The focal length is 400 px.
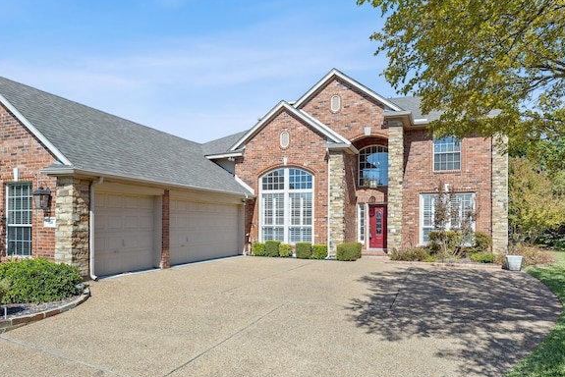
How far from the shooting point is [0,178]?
11362 mm

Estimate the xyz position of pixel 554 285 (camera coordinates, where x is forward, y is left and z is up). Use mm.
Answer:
(10705, -7255, -2583)

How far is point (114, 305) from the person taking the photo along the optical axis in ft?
26.0

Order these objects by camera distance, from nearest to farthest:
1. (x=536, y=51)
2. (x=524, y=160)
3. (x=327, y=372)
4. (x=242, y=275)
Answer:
(x=327, y=372) → (x=536, y=51) → (x=242, y=275) → (x=524, y=160)

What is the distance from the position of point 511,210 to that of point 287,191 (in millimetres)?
11071

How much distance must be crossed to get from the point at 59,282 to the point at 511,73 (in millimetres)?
10187

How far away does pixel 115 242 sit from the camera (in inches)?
454

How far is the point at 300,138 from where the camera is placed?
17.8 meters

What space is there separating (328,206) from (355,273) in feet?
15.4

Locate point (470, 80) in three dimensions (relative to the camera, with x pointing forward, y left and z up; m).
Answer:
(7.64, -3.58, 2.05)

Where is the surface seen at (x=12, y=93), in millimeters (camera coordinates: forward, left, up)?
(11580, 8042, 2821)

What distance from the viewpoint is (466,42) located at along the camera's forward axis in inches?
248

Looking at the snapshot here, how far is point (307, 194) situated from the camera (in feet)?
58.1

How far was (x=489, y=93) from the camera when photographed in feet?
25.5

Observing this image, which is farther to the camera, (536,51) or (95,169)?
(95,169)

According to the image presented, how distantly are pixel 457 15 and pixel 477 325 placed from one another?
5109mm

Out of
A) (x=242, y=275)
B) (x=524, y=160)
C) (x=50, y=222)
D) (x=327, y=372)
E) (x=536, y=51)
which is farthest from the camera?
(x=524, y=160)

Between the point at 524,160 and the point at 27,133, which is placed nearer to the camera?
the point at 27,133

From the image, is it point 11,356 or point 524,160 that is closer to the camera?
point 11,356

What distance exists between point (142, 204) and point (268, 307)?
6577 mm

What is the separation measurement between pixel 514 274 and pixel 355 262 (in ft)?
17.8

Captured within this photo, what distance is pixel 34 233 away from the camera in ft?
34.6

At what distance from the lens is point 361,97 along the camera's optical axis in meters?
18.7
